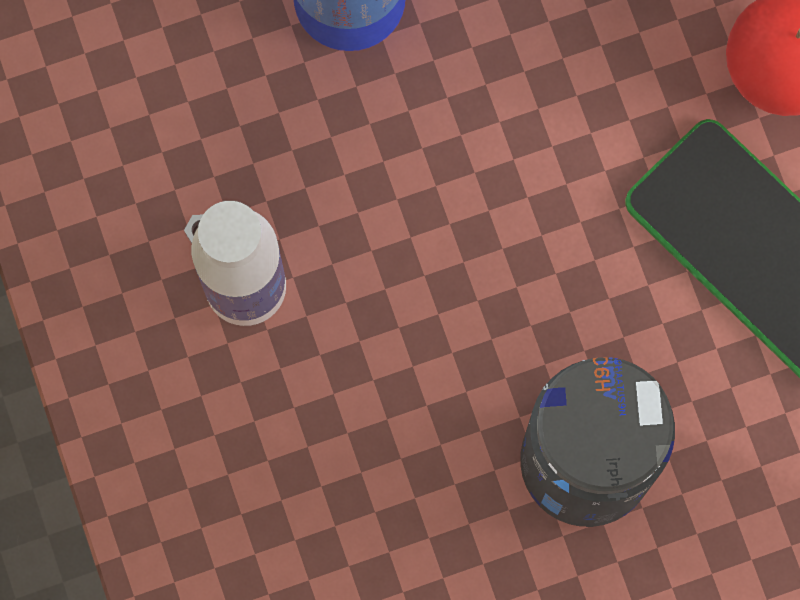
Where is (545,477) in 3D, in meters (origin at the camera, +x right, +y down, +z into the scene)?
(0.069, 0.084, 1.240)

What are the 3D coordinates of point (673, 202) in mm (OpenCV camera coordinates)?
(143, -51, 1364)

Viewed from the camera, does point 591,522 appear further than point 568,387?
Yes

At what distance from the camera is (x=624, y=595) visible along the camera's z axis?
1.332m

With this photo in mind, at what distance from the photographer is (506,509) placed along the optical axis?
1.341 m

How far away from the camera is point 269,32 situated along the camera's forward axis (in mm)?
1391

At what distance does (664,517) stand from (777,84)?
0.752 feet

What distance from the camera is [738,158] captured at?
1368 mm

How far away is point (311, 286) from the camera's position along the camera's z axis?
4.474 ft

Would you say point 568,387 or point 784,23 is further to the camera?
point 784,23

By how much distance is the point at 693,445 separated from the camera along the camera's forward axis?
1347 mm

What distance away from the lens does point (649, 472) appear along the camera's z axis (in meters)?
1.210

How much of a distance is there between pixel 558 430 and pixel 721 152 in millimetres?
229

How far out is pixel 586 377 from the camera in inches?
47.95

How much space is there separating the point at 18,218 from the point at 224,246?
0.180 m

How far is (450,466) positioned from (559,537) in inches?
2.63
